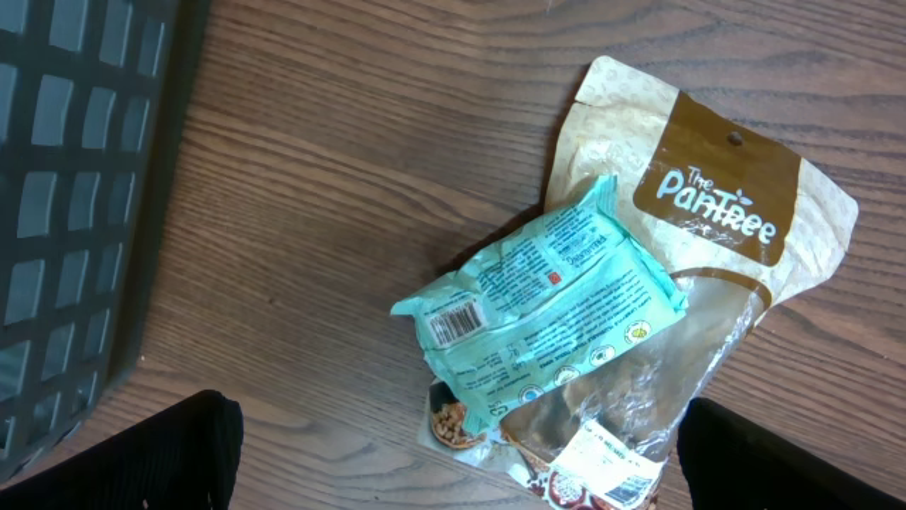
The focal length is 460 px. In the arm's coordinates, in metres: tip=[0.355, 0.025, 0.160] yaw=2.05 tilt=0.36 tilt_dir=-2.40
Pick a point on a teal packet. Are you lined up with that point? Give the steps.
Teal packet: at (561, 296)
Where the gripper would land: (478, 294)
Gap right in the picture ≈ 0.039 m
Gap up in the picture ≈ 0.002 m
Picture right, in the arm's axes = (cos(yaw), sin(yaw)) = (cos(2.05), sin(2.05)) = (-0.461, 0.887)
Picture up, in the arm's axes = (-sin(yaw), cos(yaw)) = (-0.887, -0.461)
Move = gap right × picture right + gap up × picture up = 0.039 × (-0.461, 0.887) + 0.002 × (-0.887, -0.461) = (-0.020, 0.034) m
Goal = tip + move = (0.355, 0.025) + (-0.020, 0.034) = (0.335, 0.059) m
Distance to move = √((-0.020)² + 0.034²) = 0.039 m
Lined up (within 0.02 m)? 0.039 ≥ 0.02, so no
